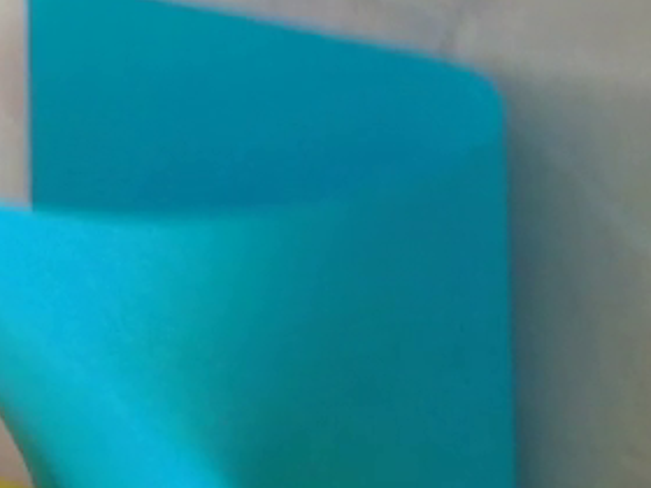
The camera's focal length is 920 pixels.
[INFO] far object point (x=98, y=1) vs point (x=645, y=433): Point (x=98, y=1)
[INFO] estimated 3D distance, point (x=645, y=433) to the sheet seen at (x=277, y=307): 3 centimeters
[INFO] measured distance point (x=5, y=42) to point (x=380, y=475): 9 centimeters
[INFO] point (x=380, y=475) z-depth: 9 centimeters
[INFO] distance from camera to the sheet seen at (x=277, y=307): 9 centimeters
